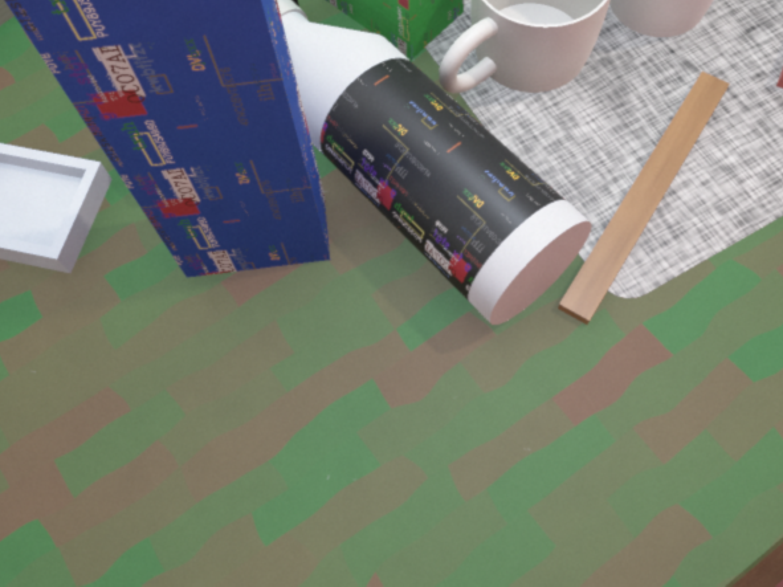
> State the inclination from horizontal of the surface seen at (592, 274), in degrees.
about 0°
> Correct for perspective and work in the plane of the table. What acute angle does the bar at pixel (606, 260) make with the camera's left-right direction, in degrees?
about 57°
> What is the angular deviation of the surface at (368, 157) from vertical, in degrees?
about 38°
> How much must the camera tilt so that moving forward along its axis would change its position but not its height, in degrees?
about 66°
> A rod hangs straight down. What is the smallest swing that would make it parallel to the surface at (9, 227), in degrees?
about 90°
